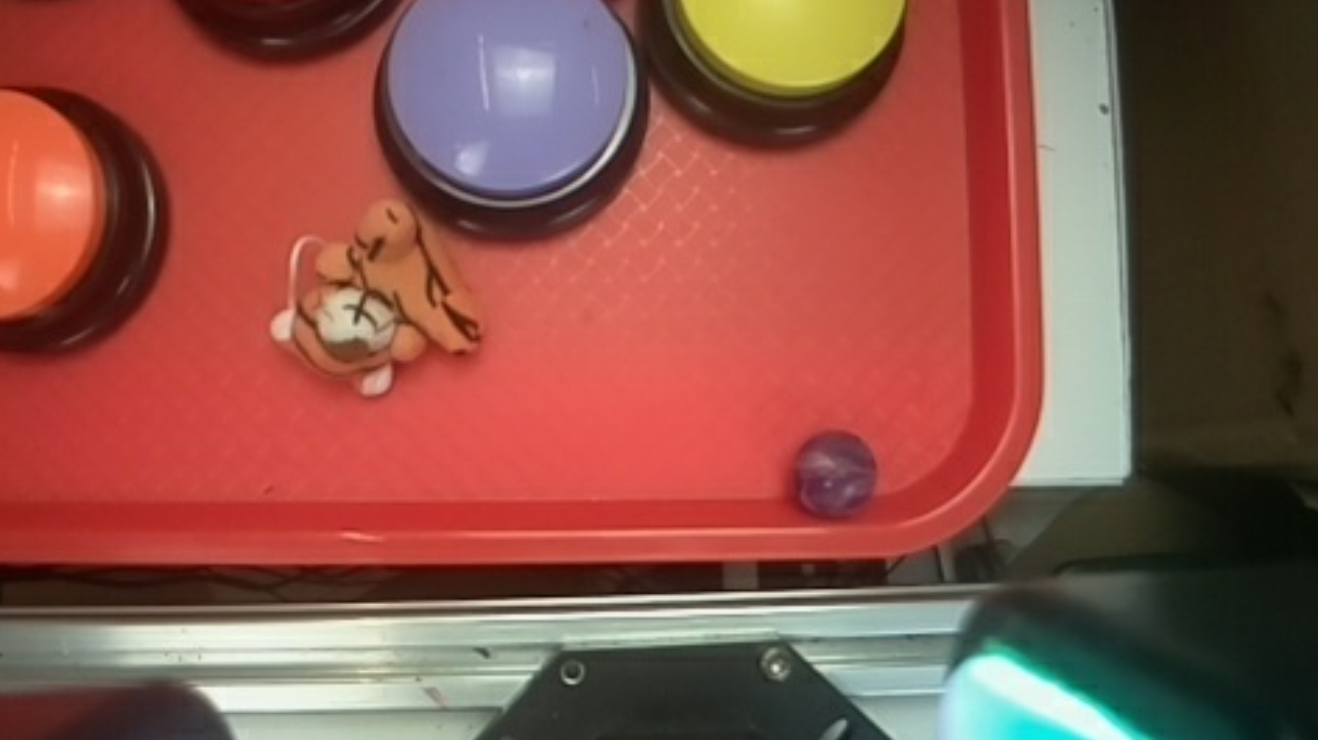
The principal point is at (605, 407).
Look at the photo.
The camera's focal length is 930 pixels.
Q1. Estimate where the tiger is relative to the camera in 3D, returning x, y, z in inches with axes x right, y down, z forward.
A1. (-2.6, -1.2, 10.4)

Q2. Identify the ball and give its position relative to the camera as x, y, z in inches, using the axes x right, y down, z forward.
A2. (2.8, 0.7, 11.0)

Q3. How is the orange button positioned relative to the camera? Give its x, y, z in inches, where the axes are x right, y down, z forward.
A3. (-6.9, -2.2, 10.2)

